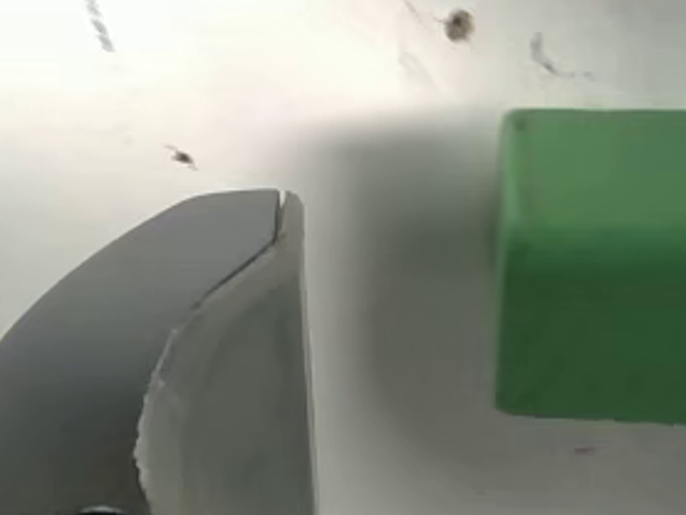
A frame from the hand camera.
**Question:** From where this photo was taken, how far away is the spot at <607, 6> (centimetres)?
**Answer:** Roughly 16.9 cm.

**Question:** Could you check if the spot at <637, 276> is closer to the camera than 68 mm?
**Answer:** No

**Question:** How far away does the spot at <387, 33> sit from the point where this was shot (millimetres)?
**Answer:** Looks like 175 mm.

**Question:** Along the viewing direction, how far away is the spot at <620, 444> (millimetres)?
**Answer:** That's 224 mm.

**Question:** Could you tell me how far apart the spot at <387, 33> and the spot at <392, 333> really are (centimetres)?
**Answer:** Straight line: 6.8 cm.

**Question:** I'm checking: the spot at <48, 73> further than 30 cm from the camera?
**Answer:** No

